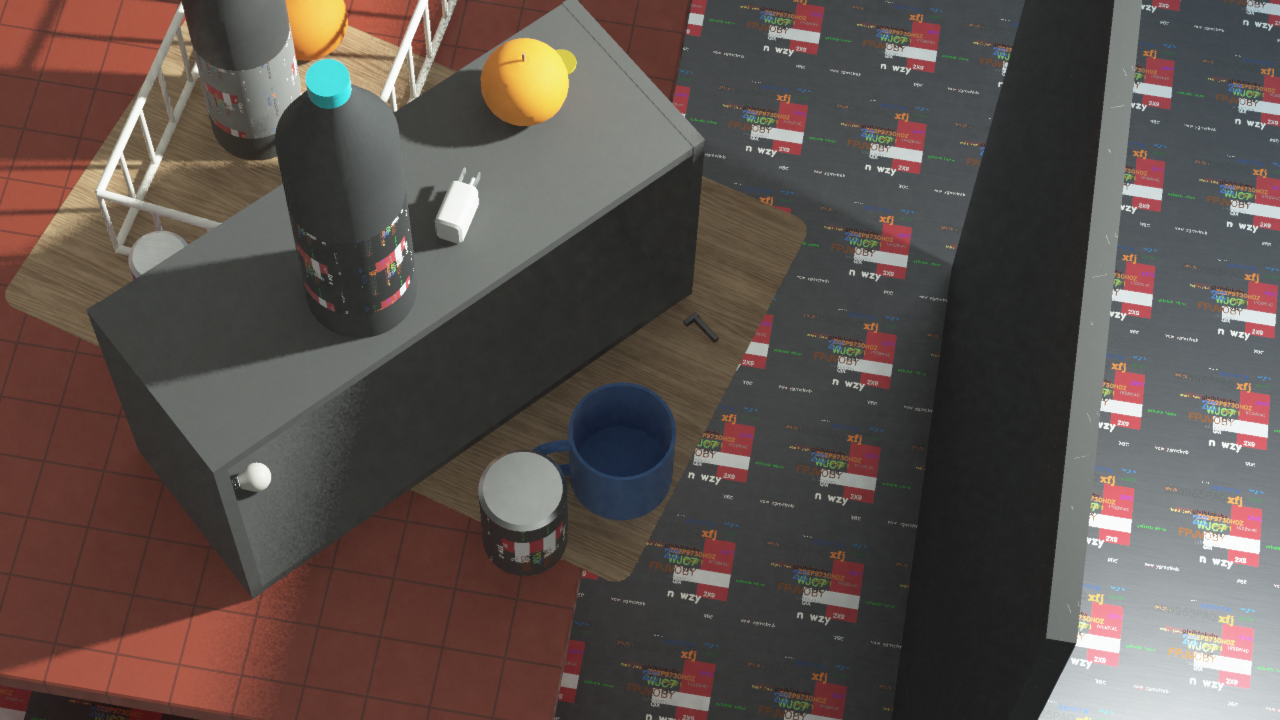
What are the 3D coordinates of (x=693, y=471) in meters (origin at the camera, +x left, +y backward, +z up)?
(-0.067, -3.267, -0.140)

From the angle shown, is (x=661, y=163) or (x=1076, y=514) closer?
(x=1076, y=514)

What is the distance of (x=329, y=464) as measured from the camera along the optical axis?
2.277m

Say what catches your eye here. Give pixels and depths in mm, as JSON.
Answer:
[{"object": "bulb", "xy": [253, 478], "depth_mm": 2244}, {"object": "hex key", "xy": [701, 325], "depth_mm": 2350}]

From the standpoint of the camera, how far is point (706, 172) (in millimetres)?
3456

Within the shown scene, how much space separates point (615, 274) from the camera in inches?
93.09

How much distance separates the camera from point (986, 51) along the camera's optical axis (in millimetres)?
3549

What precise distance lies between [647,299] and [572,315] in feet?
0.228

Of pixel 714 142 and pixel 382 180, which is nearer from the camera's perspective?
pixel 382 180

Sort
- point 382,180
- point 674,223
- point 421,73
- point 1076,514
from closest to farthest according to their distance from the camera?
1. point 1076,514
2. point 382,180
3. point 674,223
4. point 421,73

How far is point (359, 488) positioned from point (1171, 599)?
1.311 m

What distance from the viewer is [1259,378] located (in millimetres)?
3341

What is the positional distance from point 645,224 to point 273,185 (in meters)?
0.355

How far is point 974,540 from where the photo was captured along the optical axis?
2.365 metres

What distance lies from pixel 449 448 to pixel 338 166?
513 millimetres

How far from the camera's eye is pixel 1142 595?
3.208 metres

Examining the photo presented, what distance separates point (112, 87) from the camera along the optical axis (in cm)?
245.4

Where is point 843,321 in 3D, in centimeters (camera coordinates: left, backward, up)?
(-26.2, -336.4, 5.0)
